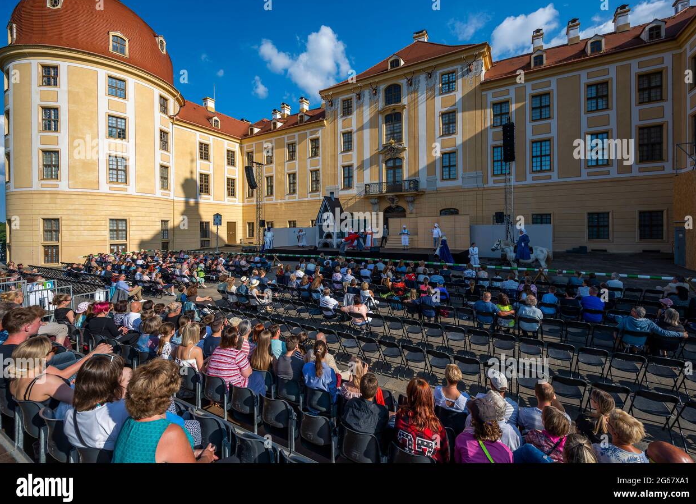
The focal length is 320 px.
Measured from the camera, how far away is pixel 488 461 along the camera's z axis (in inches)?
103

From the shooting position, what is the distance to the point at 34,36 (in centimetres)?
2355

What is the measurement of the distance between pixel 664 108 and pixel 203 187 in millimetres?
38220

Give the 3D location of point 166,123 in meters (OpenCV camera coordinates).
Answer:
(-16.90, -11.96, 29.93)

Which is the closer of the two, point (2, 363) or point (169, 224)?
point (2, 363)

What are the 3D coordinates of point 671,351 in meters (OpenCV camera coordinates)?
(6.25, 1.91, 6.09)

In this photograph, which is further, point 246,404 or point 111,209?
point 111,209

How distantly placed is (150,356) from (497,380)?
5.07 m

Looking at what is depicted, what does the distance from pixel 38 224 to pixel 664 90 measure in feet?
142

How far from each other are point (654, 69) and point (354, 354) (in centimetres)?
2730

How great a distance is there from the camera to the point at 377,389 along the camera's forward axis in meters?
3.42

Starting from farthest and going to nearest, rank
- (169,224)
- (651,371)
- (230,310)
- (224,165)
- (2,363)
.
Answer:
(224,165), (169,224), (230,310), (651,371), (2,363)

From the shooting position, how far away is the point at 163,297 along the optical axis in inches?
521

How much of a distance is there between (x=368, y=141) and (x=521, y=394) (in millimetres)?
27751

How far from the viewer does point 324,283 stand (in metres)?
11.6

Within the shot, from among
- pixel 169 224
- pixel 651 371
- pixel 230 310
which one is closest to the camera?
pixel 651 371

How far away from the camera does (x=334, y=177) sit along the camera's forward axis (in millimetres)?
32050

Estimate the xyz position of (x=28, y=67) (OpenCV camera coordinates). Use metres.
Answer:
(-23.03, -13.30, 23.28)

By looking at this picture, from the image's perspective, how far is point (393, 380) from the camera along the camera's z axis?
19.0 feet

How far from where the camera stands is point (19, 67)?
23351 mm

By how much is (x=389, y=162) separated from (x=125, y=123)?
22.2 m
